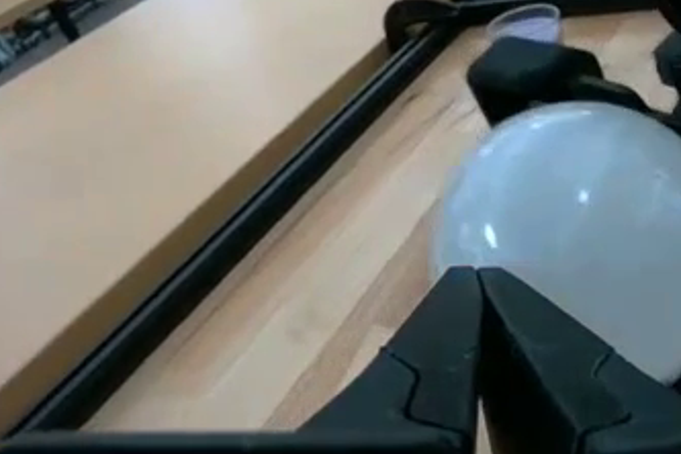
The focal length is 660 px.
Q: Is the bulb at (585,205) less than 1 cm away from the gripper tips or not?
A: no
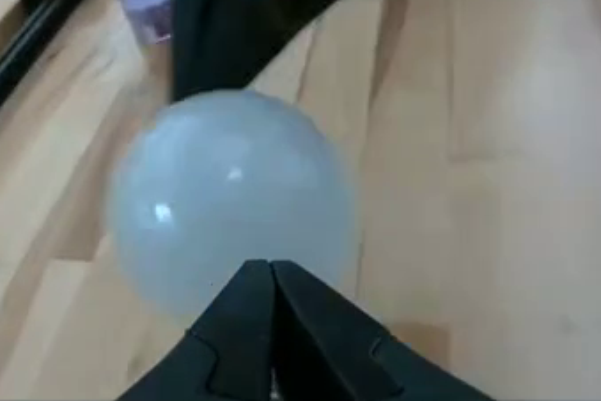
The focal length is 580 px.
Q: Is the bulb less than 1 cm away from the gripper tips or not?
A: no
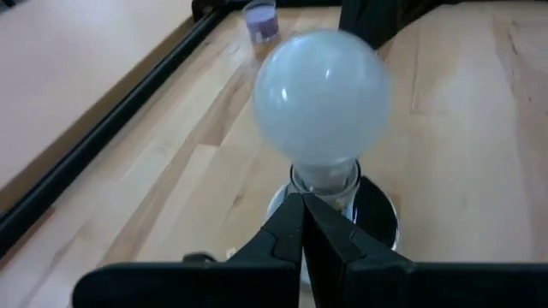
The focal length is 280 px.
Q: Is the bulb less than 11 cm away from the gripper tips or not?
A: yes
